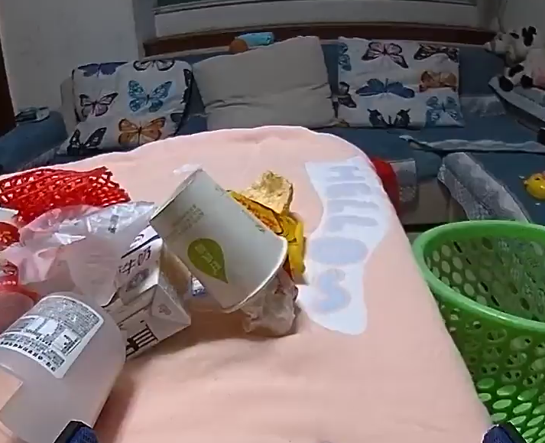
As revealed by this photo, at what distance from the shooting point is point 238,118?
82.25 inches

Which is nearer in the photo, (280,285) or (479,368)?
(280,285)

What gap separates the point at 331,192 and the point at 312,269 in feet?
0.608

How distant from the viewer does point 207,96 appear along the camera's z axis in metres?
2.170

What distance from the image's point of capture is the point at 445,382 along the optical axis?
282 millimetres

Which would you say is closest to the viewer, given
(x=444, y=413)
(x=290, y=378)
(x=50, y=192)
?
(x=444, y=413)

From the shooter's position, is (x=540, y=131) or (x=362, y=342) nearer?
(x=362, y=342)

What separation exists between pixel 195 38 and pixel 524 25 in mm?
1825

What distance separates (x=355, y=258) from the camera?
1.426ft

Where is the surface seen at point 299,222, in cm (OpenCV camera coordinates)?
(2.6, 0.1, 46.7)

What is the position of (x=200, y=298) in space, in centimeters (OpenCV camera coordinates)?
(-5.4, 5.7, 34.8)

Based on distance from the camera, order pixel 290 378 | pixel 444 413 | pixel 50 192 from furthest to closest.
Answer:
pixel 50 192 > pixel 290 378 > pixel 444 413

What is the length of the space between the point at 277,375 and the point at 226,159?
46.7cm

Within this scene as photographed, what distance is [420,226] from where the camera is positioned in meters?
1.849

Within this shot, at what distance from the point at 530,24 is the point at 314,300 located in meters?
2.504

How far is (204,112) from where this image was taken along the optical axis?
7.329 feet

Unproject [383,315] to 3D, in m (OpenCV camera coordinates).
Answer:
(0.086, 0.072, 0.352)

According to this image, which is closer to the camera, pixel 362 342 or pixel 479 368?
pixel 362 342

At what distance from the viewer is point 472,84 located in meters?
2.218

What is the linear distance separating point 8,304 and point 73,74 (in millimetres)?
2118

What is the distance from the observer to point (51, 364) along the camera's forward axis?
8.60 inches

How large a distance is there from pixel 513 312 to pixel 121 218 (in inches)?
20.55

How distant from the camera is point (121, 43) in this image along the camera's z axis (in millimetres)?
2255
